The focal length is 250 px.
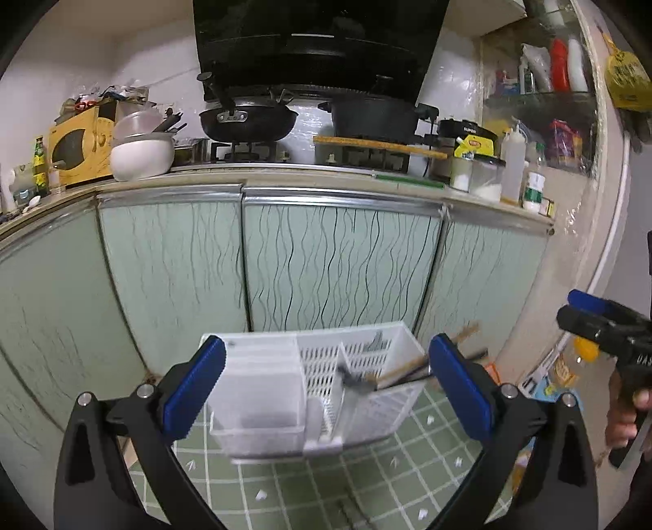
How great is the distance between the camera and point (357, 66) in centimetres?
71.4

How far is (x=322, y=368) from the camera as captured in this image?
304 mm

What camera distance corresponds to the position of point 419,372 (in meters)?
0.241

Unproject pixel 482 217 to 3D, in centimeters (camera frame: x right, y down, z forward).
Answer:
(38.1, -12.7, 51.7)

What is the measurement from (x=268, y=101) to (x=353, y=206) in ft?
1.397

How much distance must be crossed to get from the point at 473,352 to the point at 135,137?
116.9 centimetres

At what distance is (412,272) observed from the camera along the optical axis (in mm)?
585

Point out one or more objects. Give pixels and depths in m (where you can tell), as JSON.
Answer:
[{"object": "cabinet doors", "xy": [338, 261], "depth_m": 0.566}, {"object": "green tiled floor", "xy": [367, 481], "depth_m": 0.250}, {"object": "white utensil caddy", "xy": [314, 391]}]

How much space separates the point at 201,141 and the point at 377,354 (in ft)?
3.104

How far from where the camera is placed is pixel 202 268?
1.820ft

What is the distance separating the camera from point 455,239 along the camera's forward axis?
0.536 m

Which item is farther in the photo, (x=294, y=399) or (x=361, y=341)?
(x=361, y=341)

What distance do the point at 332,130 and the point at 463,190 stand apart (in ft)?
1.982

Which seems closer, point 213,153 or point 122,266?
point 122,266

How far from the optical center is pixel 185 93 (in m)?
0.796

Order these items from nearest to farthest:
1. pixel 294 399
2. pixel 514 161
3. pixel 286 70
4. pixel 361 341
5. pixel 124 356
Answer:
pixel 294 399, pixel 361 341, pixel 514 161, pixel 124 356, pixel 286 70

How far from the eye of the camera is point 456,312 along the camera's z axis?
63.2 centimetres

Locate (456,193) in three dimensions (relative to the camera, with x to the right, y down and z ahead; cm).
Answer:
(32.2, -18.9, 53.7)
